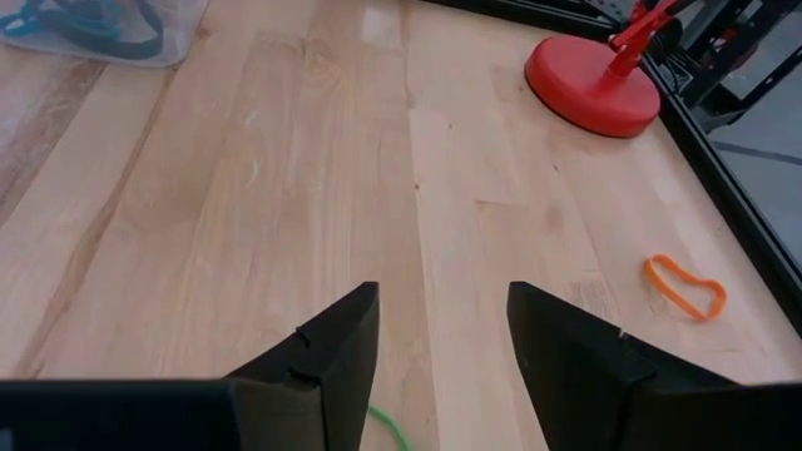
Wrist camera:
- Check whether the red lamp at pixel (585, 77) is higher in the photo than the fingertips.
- Yes.
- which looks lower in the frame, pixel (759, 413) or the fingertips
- In the frame, pixel (759, 413) appears lower than the fingertips.
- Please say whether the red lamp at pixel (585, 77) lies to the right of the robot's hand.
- yes
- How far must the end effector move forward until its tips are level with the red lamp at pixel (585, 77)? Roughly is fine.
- About 14 inches, forward only.
